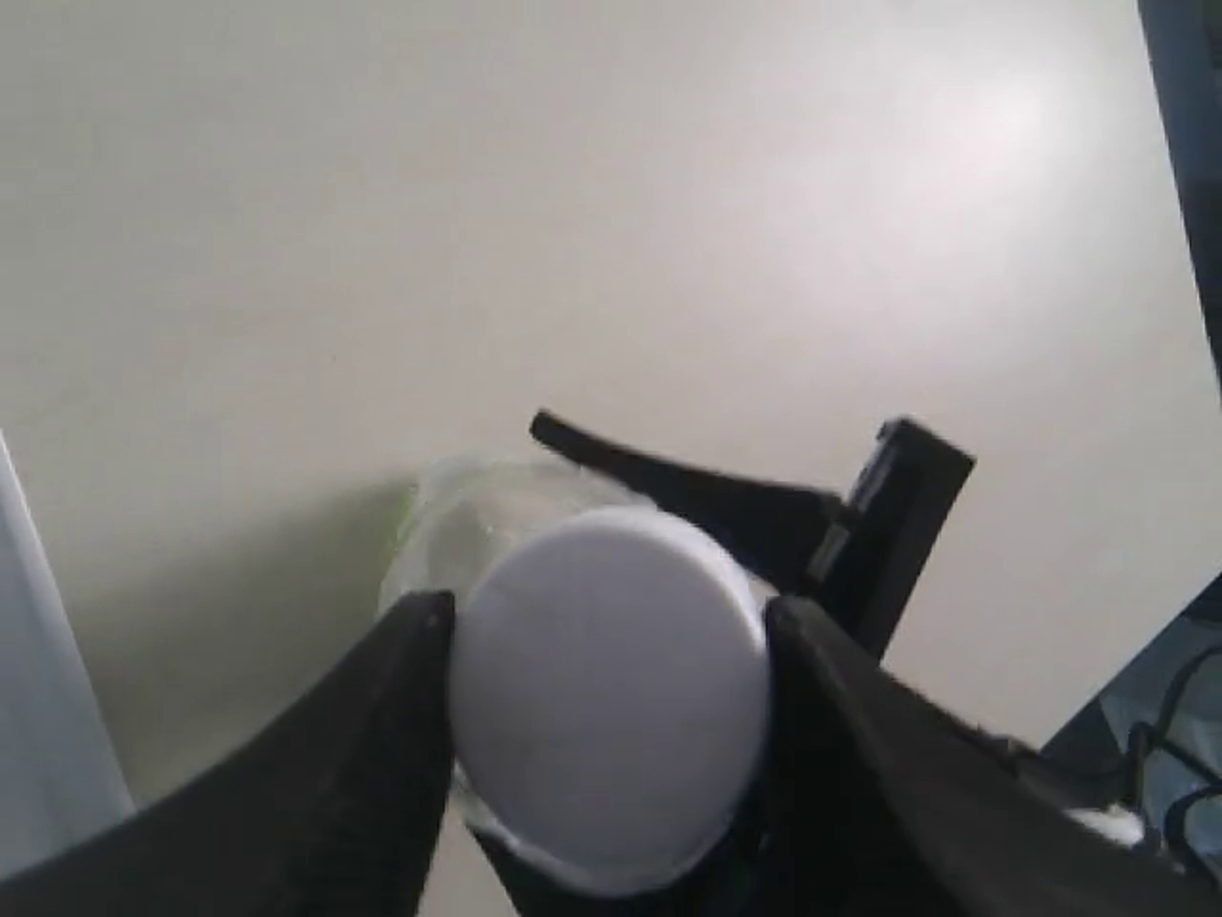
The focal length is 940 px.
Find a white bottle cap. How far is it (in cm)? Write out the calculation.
Location: (608, 658)
Endpoints: (449, 701), (768, 701)
Size in the image = 768 - 449 = 319 px
Physical size ≈ 3.5 cm
Distance from the camera = focal length × physical size / size in the image = 940 × 3.5 / 319 = 10.3 cm
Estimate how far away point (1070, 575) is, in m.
0.539
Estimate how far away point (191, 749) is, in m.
0.301
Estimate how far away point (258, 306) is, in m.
0.313
